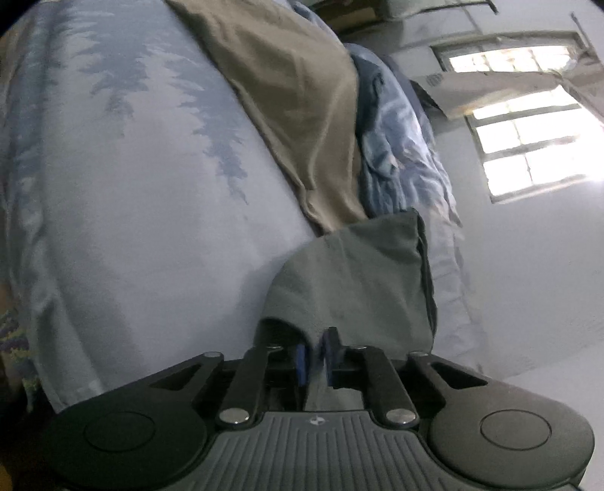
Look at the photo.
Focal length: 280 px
### Does the spot at 310,86 sit beyond the 30 centimetres mark from the camera? Answer yes or no.
no

### Say the depth of the pale blue printed bedsheet at 132,188. A rough figure will do. Don't use digits.
ten centimetres

### distance from camera to the spot at 441,335? A rough figure will do. Don't use digits.
ninety-five centimetres

### How much distance separates the camera from the spot at 333,67? A rough figure will do. Don't use digits.
twenty-two centimetres

### What's the z-distance of the spot at 432,376 from the camera? A rough figure will do. Don't use digits.
seven centimetres

### What's the camera depth reading for the spot at 348,198? A rough figure will do. Don't use digits.
thirty centimetres

### What's the camera's distance to the spot at 305,216? A rough figure will do. Don't use digits.
twenty-five centimetres

### Is the spot at 293,223 at less than 10 centimetres from the camera? Answer yes or no.
no

